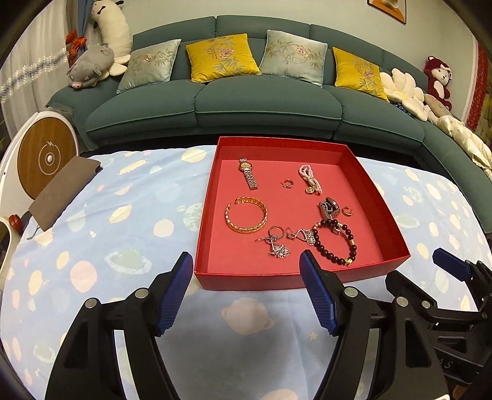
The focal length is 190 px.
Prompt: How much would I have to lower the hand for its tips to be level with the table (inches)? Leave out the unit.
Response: 3.1

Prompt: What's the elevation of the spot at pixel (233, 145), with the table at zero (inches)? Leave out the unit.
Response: 1.2

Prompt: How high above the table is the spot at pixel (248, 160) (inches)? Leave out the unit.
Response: 0.0

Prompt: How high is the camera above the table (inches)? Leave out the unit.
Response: 7.9

